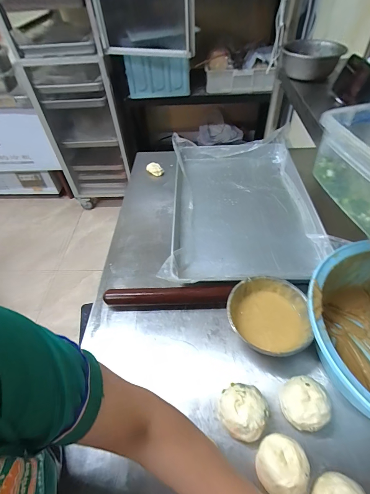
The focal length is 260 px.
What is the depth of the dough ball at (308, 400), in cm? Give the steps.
Edge pixels: (305, 375), (305, 431)
True size ≈ 9.6 cm
Size in the image = 431 − 375 = 56 px
Distance from the camera = focal length × true size / size in the image = 260 × 9.6 / 56 = 44.6 cm
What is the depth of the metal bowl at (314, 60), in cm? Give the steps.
Edge pixels: (282, 51), (346, 53)
True size ≈ 17.4 cm
Size in the image = √((346 − 282)² + (53 − 51)²) = 64 px
Distance from the camera = focal length × true size / size in the image = 260 × 17.4 / 64 = 70.7 cm
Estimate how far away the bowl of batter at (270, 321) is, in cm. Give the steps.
Edge pixels: (227, 316), (308, 316)
True size ≈ 16.9 cm
Size in the image = 308 − 227 = 81 px
Distance from the camera = focal length × true size / size in the image = 260 × 16.9 / 81 = 54.2 cm
